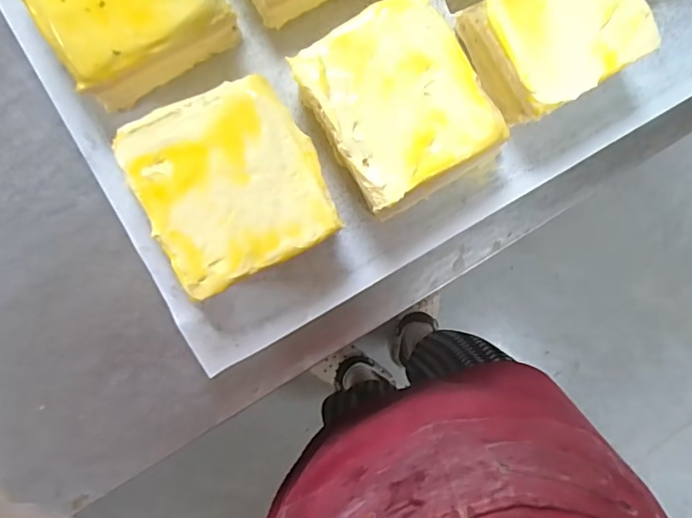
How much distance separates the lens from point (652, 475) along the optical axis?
118.6cm

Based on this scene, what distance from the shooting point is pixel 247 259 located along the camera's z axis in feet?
1.178

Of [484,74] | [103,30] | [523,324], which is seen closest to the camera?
[103,30]

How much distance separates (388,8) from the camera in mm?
349

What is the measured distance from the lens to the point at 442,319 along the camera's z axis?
45.72 inches

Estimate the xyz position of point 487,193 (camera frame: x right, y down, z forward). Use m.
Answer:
(0.120, -0.056, 0.420)

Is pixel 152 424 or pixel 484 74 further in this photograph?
pixel 152 424

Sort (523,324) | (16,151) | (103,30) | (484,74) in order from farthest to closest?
1. (523,324)
2. (16,151)
3. (484,74)
4. (103,30)

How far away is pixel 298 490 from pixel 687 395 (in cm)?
112.1

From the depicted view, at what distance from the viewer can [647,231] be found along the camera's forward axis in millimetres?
1208

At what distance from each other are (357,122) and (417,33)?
3.05 inches

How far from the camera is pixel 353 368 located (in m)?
1.131

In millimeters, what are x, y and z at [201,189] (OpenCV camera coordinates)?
(-95, -49, 356)

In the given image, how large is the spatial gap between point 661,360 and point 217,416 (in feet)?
3.832

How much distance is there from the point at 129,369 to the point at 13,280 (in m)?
0.117

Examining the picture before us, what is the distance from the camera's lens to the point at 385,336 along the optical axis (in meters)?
1.189

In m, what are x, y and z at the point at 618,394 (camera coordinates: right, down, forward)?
(0.650, 0.316, 1.211)

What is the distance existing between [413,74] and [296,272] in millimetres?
177

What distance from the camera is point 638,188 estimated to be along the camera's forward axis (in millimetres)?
1180

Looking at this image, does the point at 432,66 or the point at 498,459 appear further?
the point at 498,459

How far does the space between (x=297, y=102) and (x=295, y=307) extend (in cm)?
16.4

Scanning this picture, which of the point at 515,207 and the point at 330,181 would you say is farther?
the point at 515,207

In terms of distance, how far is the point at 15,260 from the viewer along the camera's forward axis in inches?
17.69
